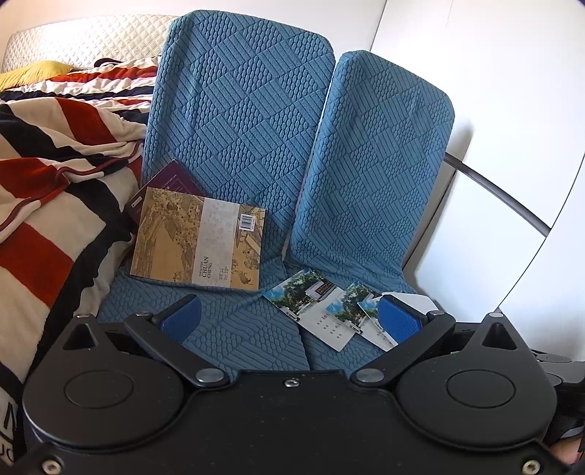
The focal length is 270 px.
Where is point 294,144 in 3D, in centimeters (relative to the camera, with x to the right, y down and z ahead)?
(0.5, -18.9, 59.1)

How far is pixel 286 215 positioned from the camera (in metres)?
0.665

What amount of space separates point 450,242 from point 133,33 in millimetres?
1877

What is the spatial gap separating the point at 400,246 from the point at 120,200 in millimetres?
758

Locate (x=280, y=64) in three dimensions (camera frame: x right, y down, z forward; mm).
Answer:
(-25, -352, 503)

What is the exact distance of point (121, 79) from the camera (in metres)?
0.951

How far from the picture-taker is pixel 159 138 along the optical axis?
0.533m

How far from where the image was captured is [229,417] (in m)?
0.046

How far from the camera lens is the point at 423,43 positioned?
3.076 ft

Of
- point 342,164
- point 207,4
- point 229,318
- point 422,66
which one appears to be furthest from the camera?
point 207,4

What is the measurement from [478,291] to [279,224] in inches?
23.17

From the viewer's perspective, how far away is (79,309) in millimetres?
324

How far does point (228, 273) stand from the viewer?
22.48 inches

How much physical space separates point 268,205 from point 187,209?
193 millimetres

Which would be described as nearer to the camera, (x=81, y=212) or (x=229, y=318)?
(x=81, y=212)

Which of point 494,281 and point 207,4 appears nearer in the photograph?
point 494,281

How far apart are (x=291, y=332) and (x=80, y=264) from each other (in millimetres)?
409

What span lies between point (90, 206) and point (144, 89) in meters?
0.832

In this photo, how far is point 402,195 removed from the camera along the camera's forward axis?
0.695 m

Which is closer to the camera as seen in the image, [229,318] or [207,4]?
[229,318]

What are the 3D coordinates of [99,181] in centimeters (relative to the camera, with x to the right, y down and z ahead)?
(-39.4, -9.6, 44.6)

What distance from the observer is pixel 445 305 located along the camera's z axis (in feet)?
2.386

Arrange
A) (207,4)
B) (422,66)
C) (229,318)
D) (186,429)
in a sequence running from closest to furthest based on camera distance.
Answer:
(186,429), (229,318), (422,66), (207,4)
